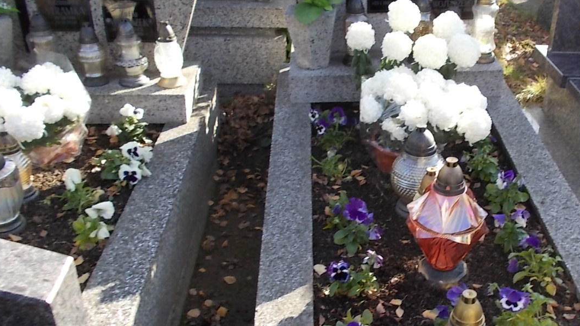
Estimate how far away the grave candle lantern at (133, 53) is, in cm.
251.4
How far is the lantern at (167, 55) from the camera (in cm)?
242.0
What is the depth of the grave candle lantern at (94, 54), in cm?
241.8
